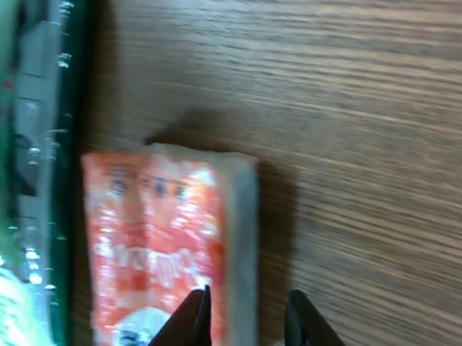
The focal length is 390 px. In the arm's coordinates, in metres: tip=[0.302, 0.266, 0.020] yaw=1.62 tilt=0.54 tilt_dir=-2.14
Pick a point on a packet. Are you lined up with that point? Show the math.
Packet: pixel (170, 202)
Where the gripper would land: (291, 264)
Gap right in the image: about -0.027 m
Gap up in the image: about 0.022 m
Image right, in the arm's axes = (cos(yaw), sin(yaw)) = (cos(1.62), sin(1.62)) = (-0.049, 0.999)
Image up, in the arm's axes = (-sin(yaw), cos(yaw)) = (-0.999, -0.049)
Move = gap right * image right + gap up * image up = -0.027 * (-0.049, 0.999) + 0.022 * (-0.999, -0.049) = (-0.021, -0.028) m
Target = tip + move = (0.302, 0.266) + (-0.021, -0.028) = (0.281, 0.238) m
Distance to move = sqrt((-0.021)^2 + (-0.028)^2) = 0.035 m
Lined up (within 0.02 m)? 0.035 >= 0.02, so no
